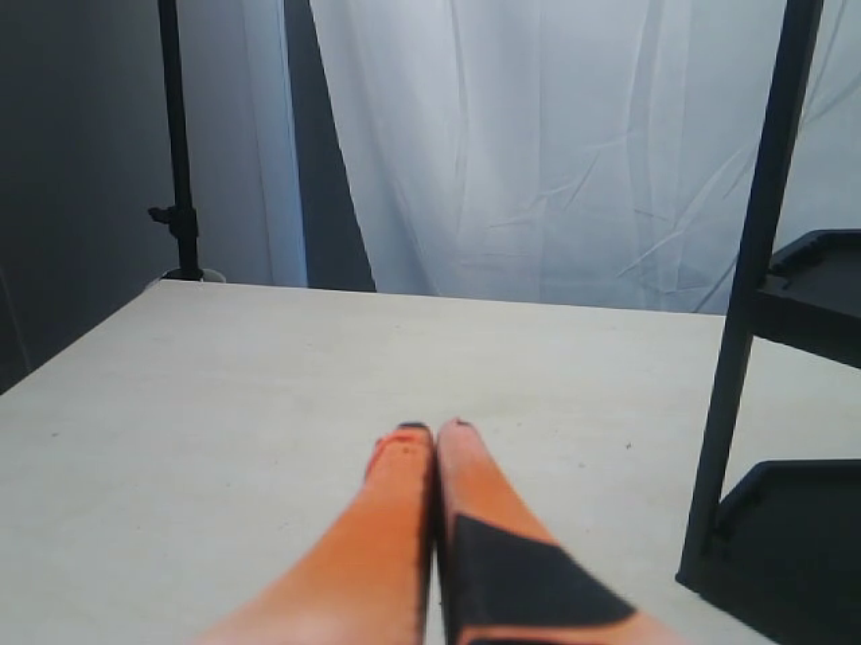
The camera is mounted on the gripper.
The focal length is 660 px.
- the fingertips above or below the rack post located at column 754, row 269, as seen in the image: below
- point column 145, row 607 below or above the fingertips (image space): below
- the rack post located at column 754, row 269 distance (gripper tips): 0.24 meters
